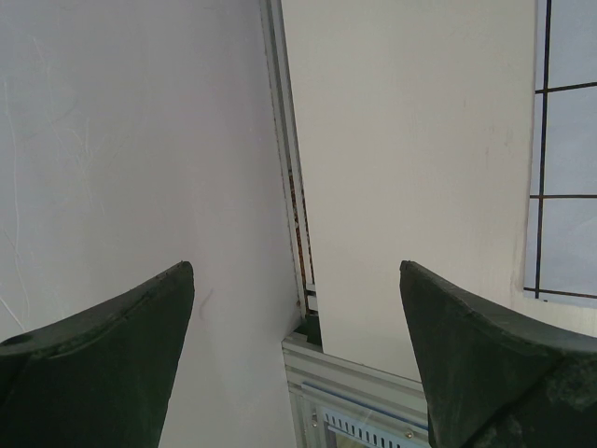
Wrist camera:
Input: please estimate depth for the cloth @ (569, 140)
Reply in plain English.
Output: Seen from the camera, the cloth @ (569, 140) lies at a depth of 27.5 centimetres.
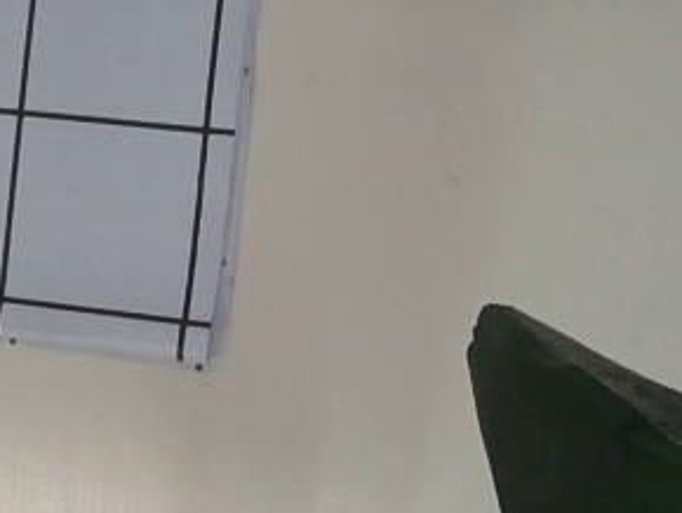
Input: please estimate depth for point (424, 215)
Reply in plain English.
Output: Seen from the camera, point (424, 215) lies at a depth of 39.0 centimetres.
